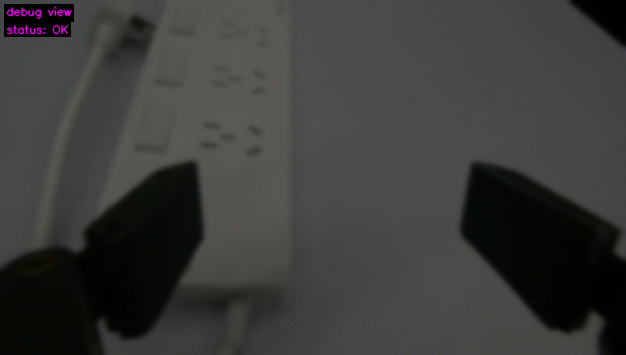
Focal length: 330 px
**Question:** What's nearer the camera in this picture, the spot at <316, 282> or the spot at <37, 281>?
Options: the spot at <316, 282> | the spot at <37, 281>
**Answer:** the spot at <37, 281>

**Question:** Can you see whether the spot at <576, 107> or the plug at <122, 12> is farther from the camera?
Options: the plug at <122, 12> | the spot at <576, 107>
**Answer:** the spot at <576, 107>

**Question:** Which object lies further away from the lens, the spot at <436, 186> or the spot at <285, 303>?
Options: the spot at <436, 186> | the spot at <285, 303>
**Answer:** the spot at <436, 186>

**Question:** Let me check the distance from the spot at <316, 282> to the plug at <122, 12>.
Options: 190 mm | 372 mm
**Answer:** 190 mm

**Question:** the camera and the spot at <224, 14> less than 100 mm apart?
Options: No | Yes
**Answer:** No

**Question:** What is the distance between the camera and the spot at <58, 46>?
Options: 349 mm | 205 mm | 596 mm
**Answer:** 205 mm

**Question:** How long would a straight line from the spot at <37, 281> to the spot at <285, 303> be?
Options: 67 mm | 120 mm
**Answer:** 120 mm

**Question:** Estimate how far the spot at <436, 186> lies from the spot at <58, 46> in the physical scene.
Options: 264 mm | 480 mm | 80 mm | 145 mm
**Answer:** 264 mm

